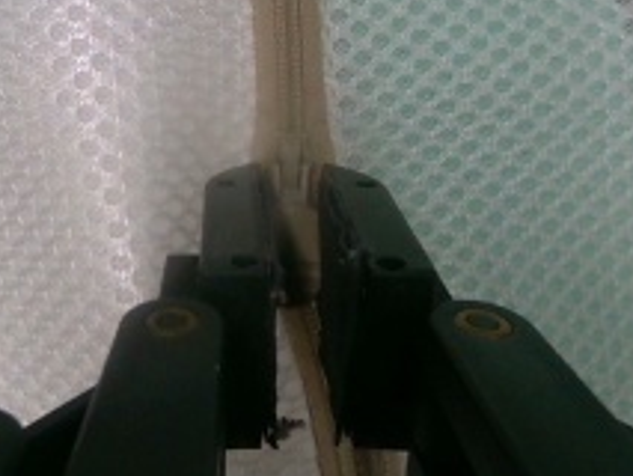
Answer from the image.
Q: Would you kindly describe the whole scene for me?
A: Two dark gripper fingers reach up from the bottom of the view and sit on either side of a tan zip's slider. The zip runs up the middle of the view, between pale mesh fabric that looks whitish on the left and greenish on the right. The picture is slightly blurry.
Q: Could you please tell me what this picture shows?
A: A dark two-fingered gripper is positioned around the slider of a tan zip, with pale mesh fabric on either side.
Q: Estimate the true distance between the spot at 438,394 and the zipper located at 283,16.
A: 66 mm.
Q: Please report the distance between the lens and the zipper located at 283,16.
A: 106 mm.
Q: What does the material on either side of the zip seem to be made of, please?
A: It seems to be made of a mesh fabric.
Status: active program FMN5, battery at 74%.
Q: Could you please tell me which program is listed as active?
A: Program FMN5.
